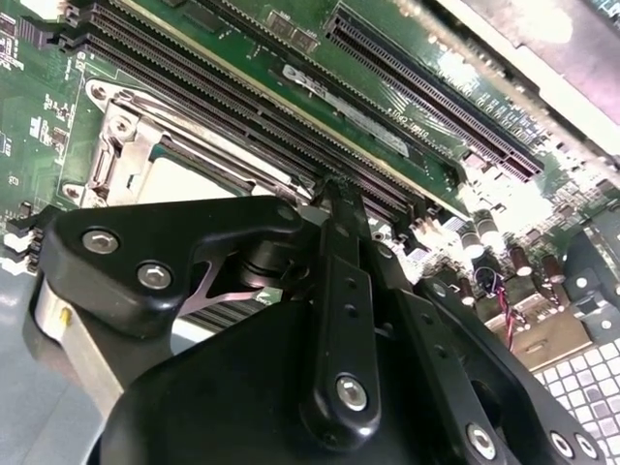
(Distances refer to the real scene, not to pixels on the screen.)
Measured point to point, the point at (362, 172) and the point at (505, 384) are 87 mm apart.
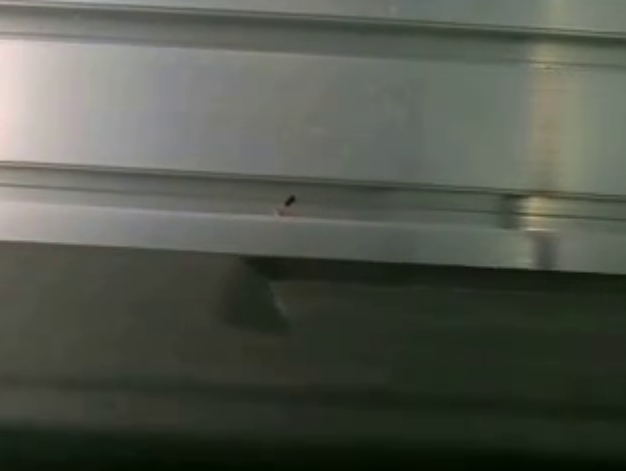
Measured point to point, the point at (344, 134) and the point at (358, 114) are 6 mm apart.
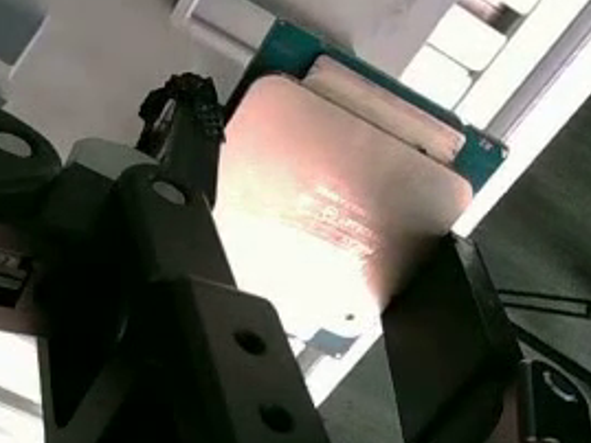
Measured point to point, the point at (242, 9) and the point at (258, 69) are 135 mm apart.
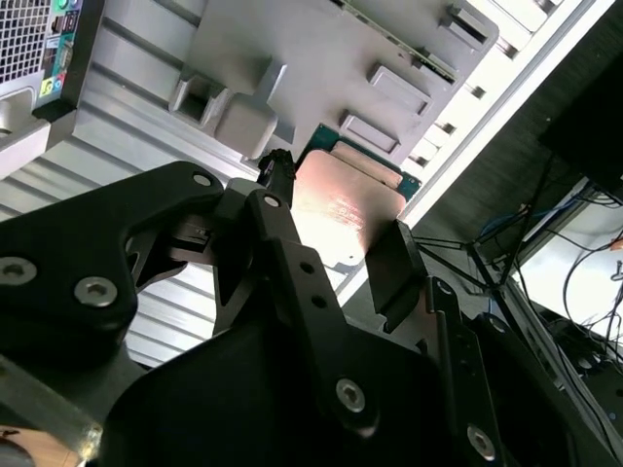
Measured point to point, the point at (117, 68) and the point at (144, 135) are 62 mm apart.
